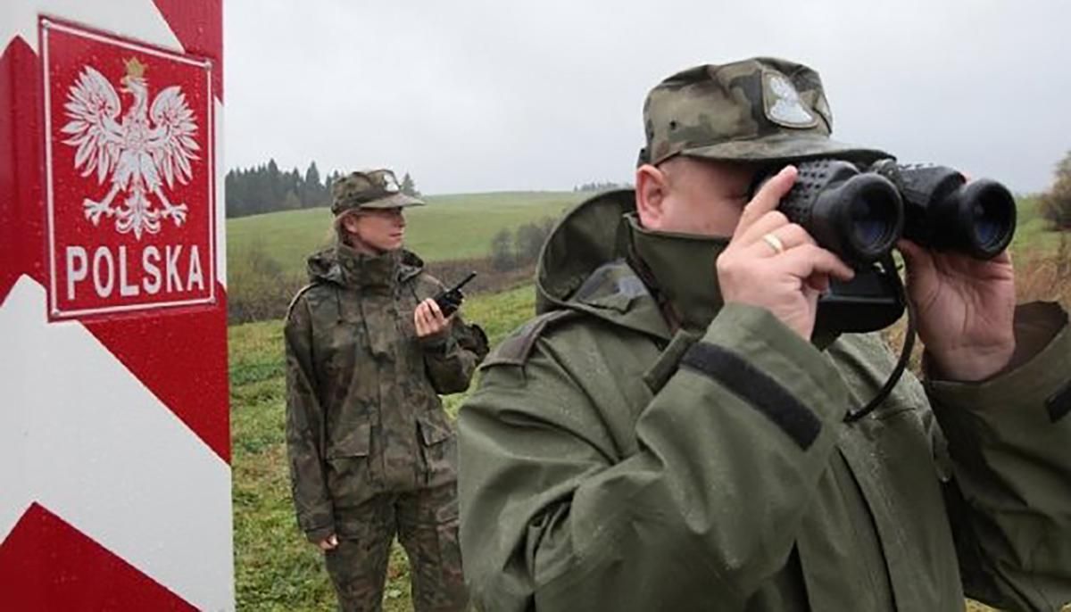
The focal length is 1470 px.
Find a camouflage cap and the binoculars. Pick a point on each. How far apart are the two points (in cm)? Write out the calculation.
Camouflage cap: pixel (744, 116), depth: about 155.6 cm
Binoculars: pixel (885, 219), depth: about 146.3 cm
Offset across the image: about 17.1 cm
Depth offset = 155.6 - 146.3 = 9.3 cm
Total distance = sqrt(offset across the image^2 + depth offset^2) = sqrt(17.1^2 + 9.3^2) = 19.5 cm
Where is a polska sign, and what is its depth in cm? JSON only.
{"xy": [127, 175], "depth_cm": 152.1}
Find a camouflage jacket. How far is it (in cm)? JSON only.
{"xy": [368, 385], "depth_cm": 375.3}
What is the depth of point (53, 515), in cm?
145.9
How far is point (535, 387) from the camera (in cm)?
156.5
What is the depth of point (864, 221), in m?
1.443
